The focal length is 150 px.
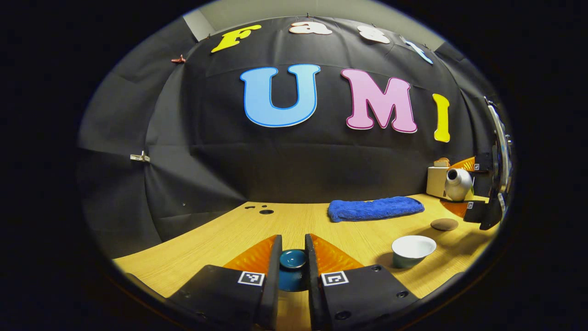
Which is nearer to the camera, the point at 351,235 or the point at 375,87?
the point at 351,235

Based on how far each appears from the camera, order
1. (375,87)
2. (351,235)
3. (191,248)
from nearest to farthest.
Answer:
(191,248)
(351,235)
(375,87)

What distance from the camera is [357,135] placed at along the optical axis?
524 millimetres

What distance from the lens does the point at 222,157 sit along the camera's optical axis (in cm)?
57.3

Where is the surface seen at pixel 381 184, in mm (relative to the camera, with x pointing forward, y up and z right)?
(552, -73, 385)

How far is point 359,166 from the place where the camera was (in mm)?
548

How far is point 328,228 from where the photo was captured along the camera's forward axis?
36.3 centimetres

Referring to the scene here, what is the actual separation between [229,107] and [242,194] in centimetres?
43.1

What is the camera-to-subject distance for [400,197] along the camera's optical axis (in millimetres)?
486

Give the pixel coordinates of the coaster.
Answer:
[444, 224]

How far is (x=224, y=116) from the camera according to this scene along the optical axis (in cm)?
52.8

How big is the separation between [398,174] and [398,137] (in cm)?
18.7

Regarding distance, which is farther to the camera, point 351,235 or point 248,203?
point 248,203

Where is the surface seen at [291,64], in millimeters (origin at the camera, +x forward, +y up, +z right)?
(476, 507, -9)

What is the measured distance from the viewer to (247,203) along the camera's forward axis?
2.015ft

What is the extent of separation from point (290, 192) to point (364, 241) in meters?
0.379

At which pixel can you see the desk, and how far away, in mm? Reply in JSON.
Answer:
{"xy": [220, 239], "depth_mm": 275}

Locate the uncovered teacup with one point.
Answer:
[412,250]

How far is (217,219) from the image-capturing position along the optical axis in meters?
0.399

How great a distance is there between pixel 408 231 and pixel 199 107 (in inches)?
35.82

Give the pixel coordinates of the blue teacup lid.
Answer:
(293, 259)
